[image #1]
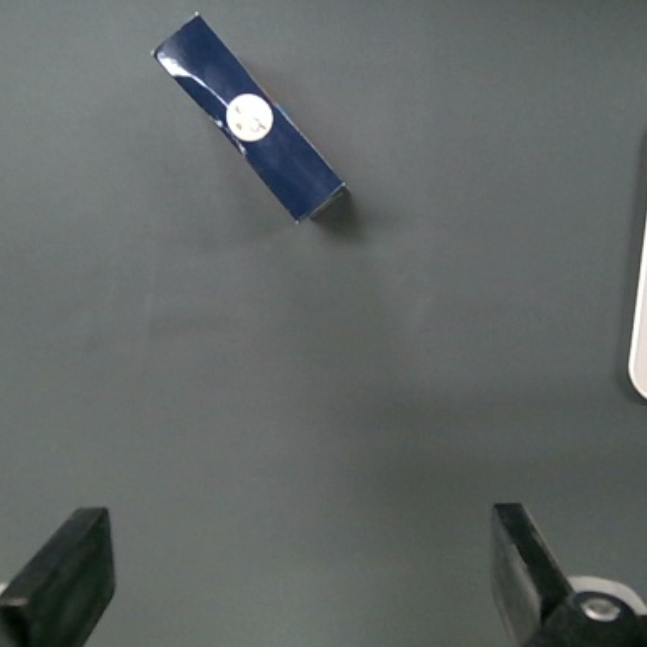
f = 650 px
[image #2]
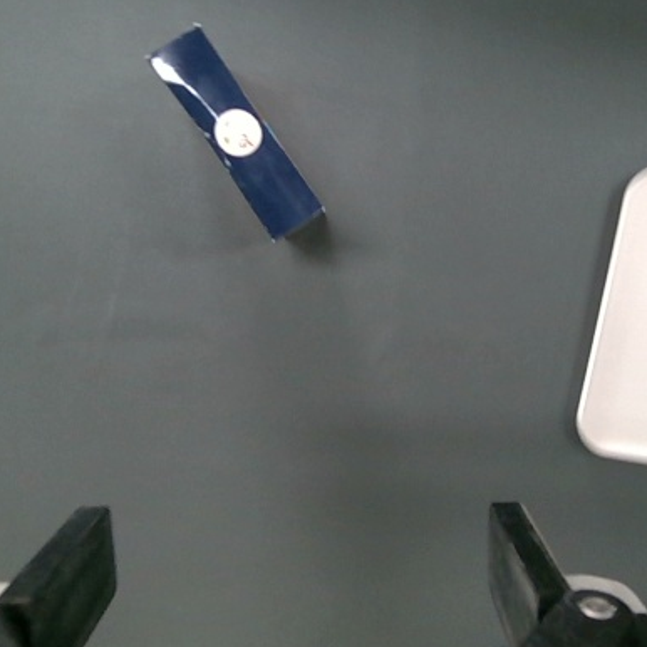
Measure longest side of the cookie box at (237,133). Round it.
16 cm
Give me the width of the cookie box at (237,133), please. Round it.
4 cm
